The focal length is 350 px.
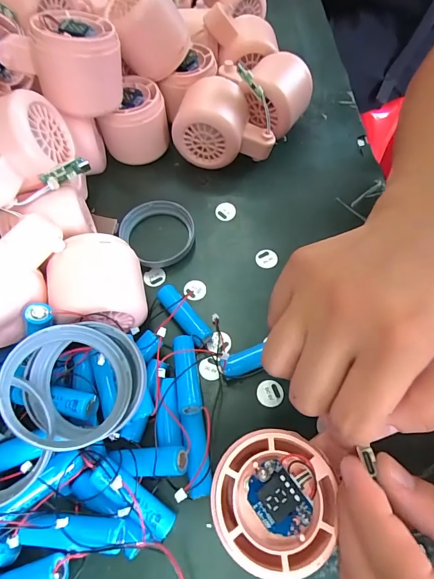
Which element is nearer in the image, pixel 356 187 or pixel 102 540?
pixel 102 540

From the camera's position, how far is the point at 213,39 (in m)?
0.323

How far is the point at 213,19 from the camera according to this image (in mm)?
311

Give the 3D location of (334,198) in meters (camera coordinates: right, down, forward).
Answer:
(0.098, -0.076, 0.293)

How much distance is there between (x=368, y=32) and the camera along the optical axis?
1.950 feet

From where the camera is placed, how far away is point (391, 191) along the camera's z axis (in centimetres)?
18.3

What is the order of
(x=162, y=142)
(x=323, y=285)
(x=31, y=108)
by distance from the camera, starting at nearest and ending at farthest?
(x=323, y=285), (x=31, y=108), (x=162, y=142)

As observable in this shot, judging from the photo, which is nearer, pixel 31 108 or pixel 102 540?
pixel 102 540

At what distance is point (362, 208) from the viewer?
0.945ft

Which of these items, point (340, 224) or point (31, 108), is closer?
point (31, 108)

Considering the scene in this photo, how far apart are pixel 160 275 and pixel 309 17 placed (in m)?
0.411

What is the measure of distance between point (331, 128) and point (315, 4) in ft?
0.828

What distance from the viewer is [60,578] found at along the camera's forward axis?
0.532ft

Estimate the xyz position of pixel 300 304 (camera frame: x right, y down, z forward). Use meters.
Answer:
(0.036, 0.006, 0.153)

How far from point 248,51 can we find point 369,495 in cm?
35.0

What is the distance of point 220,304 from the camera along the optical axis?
258 mm

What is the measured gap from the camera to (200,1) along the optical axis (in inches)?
14.58

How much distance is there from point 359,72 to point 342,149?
37.8 cm

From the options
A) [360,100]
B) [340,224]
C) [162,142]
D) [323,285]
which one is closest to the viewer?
[323,285]

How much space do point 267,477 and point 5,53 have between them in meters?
0.312

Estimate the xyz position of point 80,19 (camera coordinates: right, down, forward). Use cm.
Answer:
(-9.7, -19.2, 25.0)

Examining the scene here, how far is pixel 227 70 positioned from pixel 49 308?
262 mm

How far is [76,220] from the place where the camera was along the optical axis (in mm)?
235
